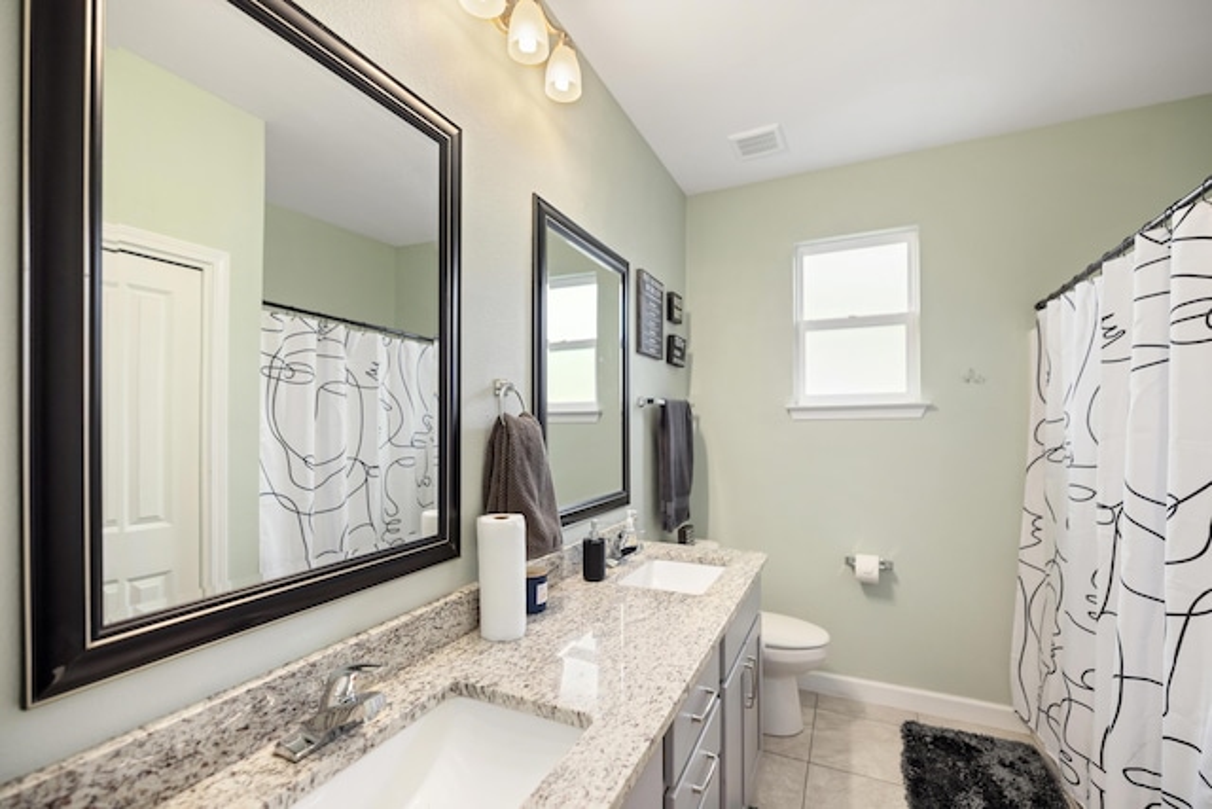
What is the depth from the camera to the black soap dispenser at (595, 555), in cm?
167.4
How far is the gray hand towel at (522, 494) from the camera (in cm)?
135.4
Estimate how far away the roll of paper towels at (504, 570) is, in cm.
119.7
